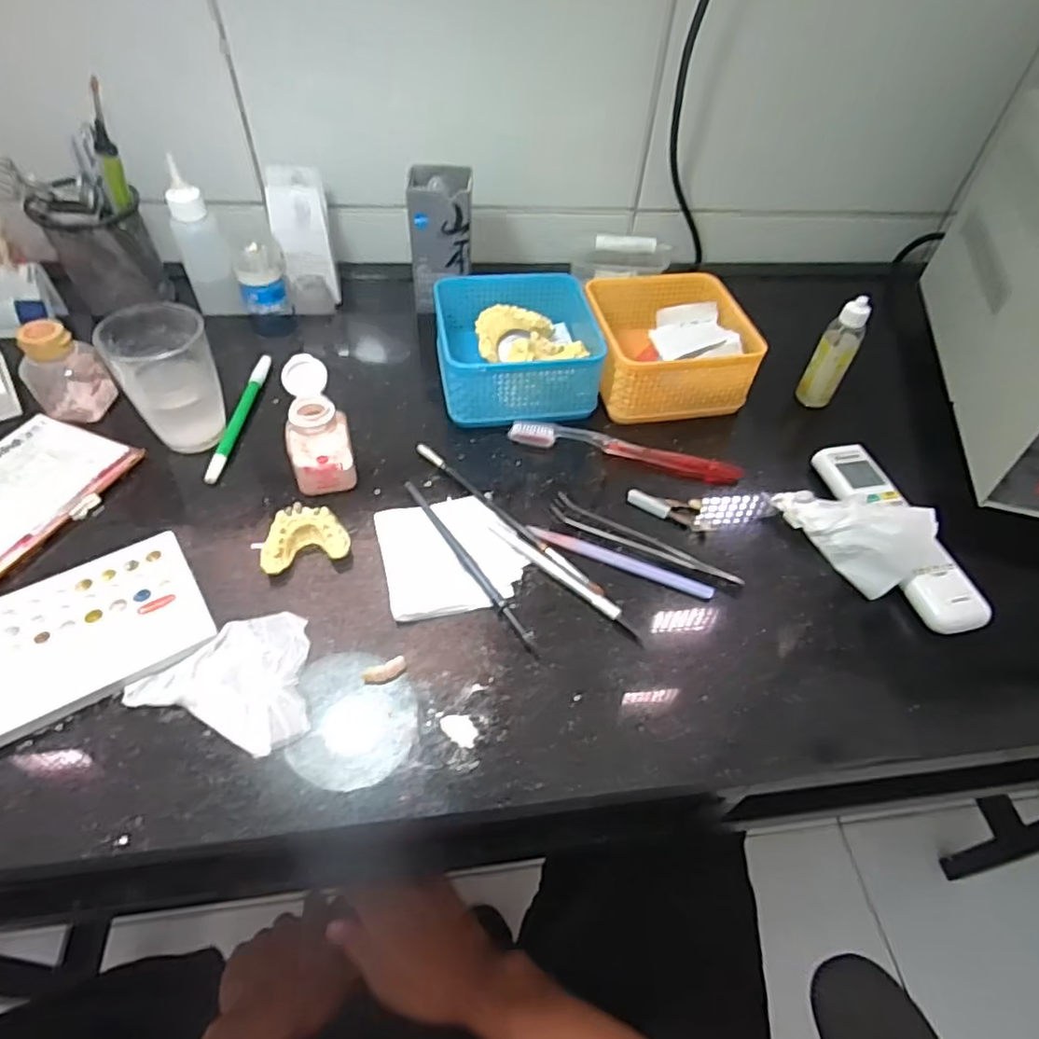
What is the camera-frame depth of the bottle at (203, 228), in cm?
57.0
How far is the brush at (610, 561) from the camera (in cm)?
45.0
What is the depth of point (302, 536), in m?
0.417
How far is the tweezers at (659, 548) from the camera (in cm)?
46.0
